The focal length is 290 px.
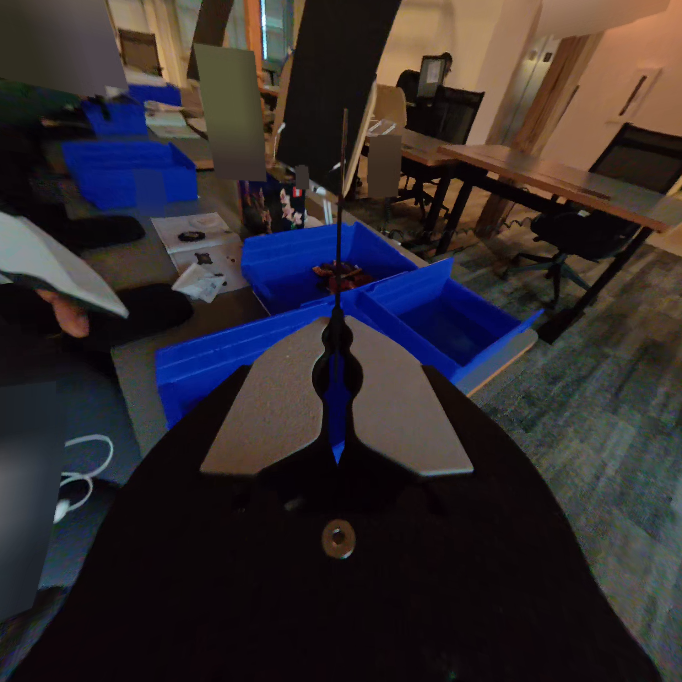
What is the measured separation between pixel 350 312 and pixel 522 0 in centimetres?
584.8

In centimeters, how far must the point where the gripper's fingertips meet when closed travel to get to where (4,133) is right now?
143.4

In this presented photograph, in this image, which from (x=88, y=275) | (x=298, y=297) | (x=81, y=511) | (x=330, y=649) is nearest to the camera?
(x=330, y=649)

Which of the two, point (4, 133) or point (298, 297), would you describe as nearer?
point (298, 297)

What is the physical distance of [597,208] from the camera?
4.295 feet

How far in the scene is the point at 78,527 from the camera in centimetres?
37.8

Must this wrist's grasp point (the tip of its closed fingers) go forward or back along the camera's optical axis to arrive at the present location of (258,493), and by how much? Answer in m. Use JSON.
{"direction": "back", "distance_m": 0.084}

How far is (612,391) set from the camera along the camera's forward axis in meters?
1.531

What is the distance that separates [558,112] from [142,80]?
282.9cm

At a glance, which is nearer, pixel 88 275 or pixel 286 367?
pixel 286 367

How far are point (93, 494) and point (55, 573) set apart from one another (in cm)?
10.1

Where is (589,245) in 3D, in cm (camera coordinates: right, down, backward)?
(154.9, -59.6, -178.7)

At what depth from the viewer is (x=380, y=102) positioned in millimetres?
2130

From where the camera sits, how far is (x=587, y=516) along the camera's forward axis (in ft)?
3.443

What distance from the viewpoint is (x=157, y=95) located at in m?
1.610

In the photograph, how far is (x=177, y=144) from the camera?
119.2cm

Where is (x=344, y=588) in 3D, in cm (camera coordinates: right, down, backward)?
(0.1, 3.8, -4.4)

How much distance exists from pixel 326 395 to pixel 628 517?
54.10 inches

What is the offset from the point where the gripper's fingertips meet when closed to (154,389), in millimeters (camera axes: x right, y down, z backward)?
(-273, 82, -278)

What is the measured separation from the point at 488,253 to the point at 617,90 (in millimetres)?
5179

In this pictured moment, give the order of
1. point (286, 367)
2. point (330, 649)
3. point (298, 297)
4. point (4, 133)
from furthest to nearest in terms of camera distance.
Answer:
point (4, 133)
point (298, 297)
point (286, 367)
point (330, 649)

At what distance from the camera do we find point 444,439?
7.1cm

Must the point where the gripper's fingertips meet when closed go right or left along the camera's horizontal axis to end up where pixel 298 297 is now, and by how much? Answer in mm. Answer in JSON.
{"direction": "left", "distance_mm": 91}

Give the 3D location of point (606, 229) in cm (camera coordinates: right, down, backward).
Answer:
(128.3, -53.6, -138.1)

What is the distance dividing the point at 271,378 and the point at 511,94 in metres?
6.651

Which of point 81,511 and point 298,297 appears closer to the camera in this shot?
point 81,511

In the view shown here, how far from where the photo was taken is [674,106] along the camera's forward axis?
4325 millimetres
